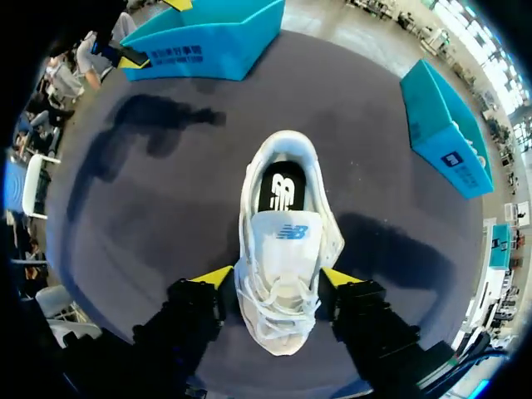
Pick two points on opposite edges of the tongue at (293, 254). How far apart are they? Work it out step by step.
Actual span ≈ 5.7 cm
Opposite edges: (254, 254), (317, 254)
Span in the image = 317 - 254 = 63 px
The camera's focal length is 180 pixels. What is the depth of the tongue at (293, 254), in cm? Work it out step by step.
Depth = focal length * actual span / span in the image = 180 * 5.7 / 63 = 16.3 cm
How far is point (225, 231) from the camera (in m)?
0.24
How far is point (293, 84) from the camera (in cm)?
30.0
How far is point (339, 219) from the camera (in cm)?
26.6
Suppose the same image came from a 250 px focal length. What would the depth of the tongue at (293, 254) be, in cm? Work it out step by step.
Depth = focal length * actual span / span in the image = 250 * 5.7 / 63 = 22.6 cm
